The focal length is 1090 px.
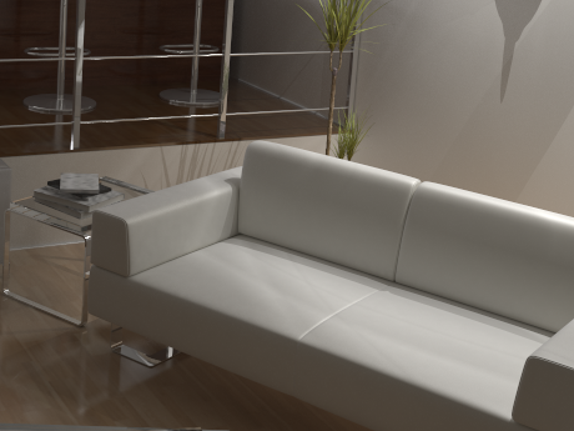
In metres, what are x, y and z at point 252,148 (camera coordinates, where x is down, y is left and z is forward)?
(-0.26, 0.13, 4.22)

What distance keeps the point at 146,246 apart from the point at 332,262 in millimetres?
684

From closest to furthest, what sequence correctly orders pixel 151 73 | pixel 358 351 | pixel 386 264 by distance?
1. pixel 358 351
2. pixel 386 264
3. pixel 151 73

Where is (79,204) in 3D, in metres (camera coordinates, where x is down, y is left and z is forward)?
(-0.05, 0.81, 4.26)

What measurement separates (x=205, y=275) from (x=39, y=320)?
34.0 inches

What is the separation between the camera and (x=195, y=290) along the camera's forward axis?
370 cm

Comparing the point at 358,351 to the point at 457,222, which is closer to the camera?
the point at 358,351

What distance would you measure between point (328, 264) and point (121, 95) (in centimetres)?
251

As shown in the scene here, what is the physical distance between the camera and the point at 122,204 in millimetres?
3885

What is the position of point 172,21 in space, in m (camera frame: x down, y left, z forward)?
(-1.15, 0.68, 6.43)

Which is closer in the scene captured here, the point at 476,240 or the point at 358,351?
the point at 358,351

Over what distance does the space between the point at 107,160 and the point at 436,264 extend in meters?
1.91

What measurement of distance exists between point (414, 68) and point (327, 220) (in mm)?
1504

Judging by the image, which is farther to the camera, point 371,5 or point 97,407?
point 371,5

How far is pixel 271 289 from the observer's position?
3732 mm

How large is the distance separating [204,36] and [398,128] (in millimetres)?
1690

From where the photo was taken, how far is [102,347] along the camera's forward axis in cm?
413

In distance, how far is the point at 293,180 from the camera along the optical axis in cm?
410

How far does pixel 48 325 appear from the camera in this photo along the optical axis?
4269mm

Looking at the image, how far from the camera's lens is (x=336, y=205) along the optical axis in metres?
4.00

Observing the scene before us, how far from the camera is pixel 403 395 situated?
3.24 m

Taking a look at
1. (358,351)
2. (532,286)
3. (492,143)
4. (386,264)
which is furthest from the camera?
(492,143)

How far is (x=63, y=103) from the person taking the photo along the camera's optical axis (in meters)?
5.73
